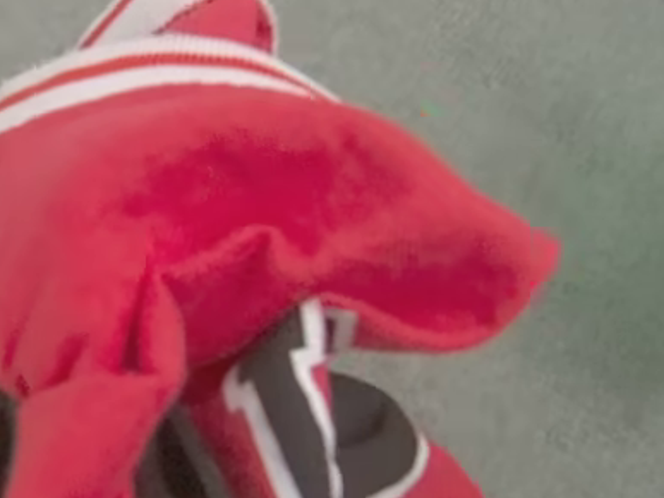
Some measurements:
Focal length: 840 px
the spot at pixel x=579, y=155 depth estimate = 365 mm
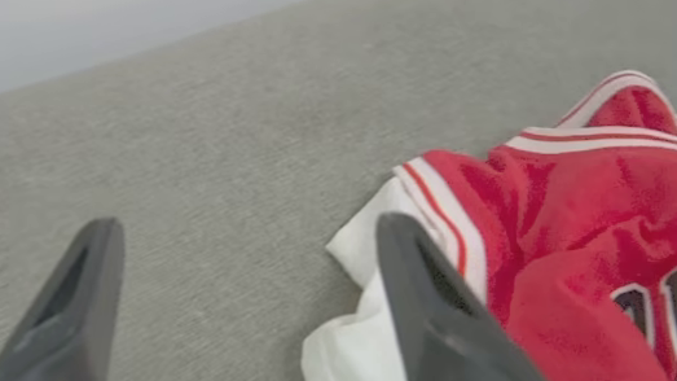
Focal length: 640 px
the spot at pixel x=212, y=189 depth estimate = 328 mm
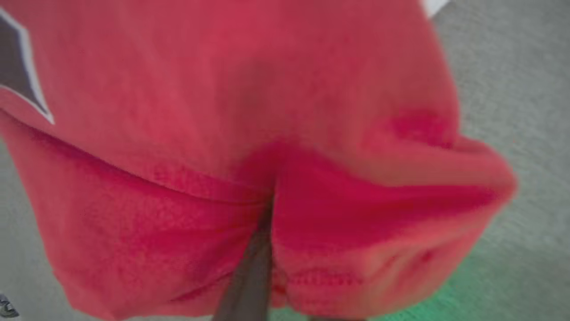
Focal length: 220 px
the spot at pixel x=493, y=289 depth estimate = 82 mm
